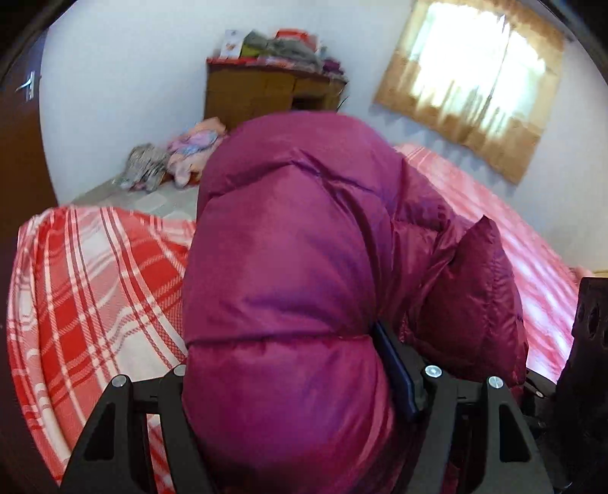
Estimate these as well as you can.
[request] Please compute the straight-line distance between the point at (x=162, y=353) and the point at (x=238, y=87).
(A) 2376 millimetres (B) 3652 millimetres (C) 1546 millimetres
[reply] (C)
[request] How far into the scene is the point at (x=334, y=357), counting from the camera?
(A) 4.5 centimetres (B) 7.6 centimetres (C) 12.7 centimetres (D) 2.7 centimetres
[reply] (B)
